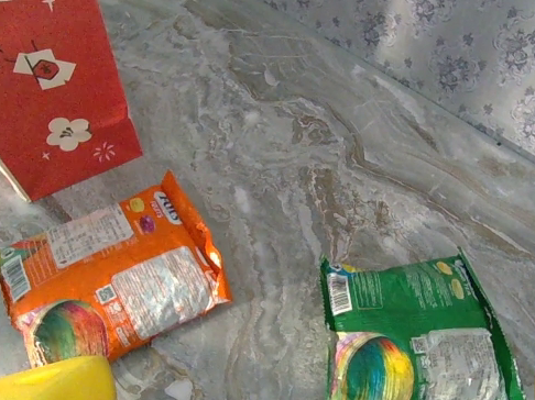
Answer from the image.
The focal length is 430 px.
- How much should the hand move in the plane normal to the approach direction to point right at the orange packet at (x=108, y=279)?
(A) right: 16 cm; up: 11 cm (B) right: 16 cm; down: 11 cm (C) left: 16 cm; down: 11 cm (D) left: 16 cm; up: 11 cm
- (C) left: 16 cm; down: 11 cm
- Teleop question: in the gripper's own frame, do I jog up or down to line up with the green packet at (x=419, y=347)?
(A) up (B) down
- (B) down
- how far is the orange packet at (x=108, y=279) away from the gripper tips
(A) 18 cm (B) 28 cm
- (B) 28 cm
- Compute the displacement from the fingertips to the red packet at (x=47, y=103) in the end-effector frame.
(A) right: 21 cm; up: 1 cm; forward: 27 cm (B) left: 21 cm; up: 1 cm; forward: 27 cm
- (B) left: 21 cm; up: 1 cm; forward: 27 cm
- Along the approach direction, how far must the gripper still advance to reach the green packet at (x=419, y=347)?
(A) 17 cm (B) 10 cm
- (A) 17 cm
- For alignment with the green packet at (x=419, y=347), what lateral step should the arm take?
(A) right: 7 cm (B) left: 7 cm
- (A) right: 7 cm
